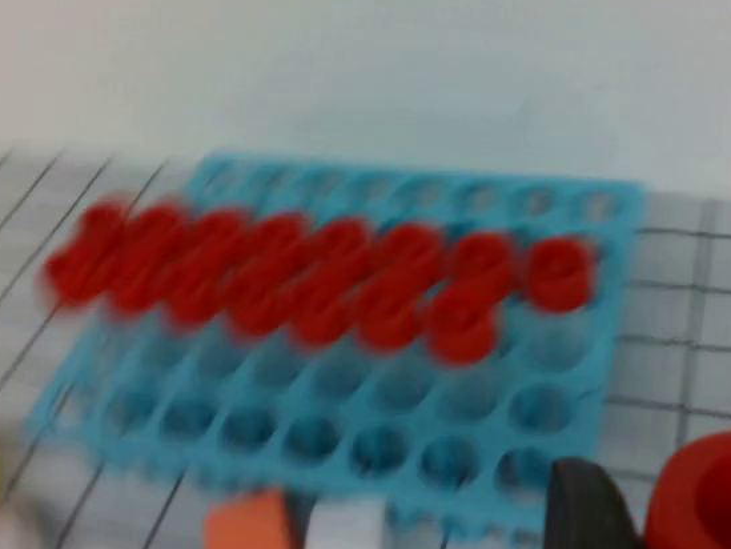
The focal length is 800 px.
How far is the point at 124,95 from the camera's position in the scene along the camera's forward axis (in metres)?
0.606

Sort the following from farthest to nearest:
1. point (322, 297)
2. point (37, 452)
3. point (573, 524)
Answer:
point (37, 452) → point (322, 297) → point (573, 524)

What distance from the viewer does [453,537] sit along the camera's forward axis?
14.53 inches

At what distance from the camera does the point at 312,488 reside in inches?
13.89

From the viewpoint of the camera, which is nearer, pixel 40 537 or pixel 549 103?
pixel 40 537

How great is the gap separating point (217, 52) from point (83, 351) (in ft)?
0.753

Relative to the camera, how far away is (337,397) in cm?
38.0

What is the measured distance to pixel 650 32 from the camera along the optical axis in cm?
43.4

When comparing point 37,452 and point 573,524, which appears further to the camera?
point 37,452

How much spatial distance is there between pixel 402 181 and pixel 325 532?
21.1cm

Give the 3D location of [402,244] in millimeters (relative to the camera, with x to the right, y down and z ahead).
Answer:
(17, -14, 367)

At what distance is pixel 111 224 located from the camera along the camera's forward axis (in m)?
0.414

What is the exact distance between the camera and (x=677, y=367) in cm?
41.4

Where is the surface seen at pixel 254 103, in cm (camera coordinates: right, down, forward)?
(-7.7, -12.0, 56.6)

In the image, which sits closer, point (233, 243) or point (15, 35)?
point (233, 243)

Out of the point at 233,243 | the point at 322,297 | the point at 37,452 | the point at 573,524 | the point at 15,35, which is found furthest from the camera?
the point at 15,35

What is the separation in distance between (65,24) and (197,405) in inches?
12.92

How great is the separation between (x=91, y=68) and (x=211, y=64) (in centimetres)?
10.4

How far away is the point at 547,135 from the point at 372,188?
11.7 cm

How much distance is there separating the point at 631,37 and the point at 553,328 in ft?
0.593

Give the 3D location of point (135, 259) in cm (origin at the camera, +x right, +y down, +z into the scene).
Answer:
(-11.2, -0.7, 39.2)

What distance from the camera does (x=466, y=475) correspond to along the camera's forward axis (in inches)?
13.64

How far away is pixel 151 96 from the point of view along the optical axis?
0.596 metres
